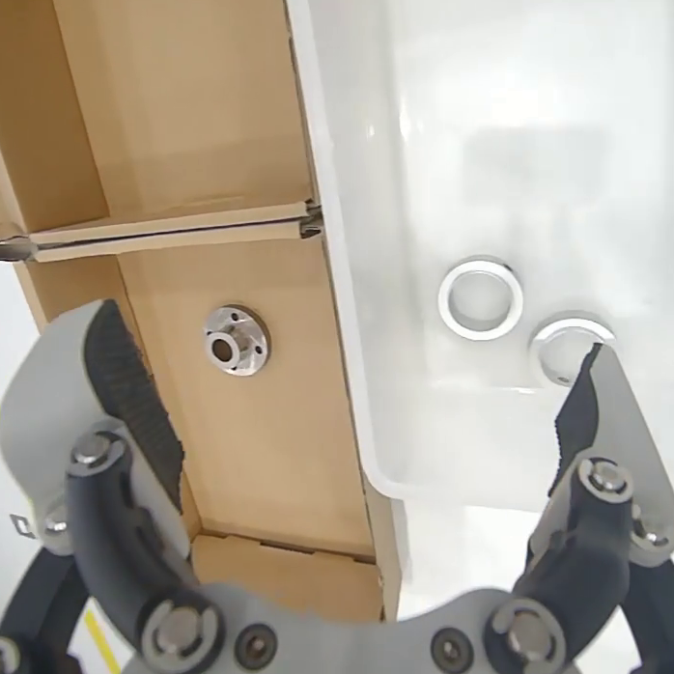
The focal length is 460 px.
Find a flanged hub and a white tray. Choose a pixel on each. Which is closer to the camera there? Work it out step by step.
Flanged hub: at (238, 338), depth: about 33.6 cm
White tray: at (620, 98), depth: about 22.2 cm
Depths: 22.2 < 33.6
Closer: white tray
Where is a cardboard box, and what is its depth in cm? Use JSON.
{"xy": [69, 98], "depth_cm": 32.8}
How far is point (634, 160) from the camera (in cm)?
23.0
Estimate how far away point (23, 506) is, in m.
1.949
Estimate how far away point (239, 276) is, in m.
0.332
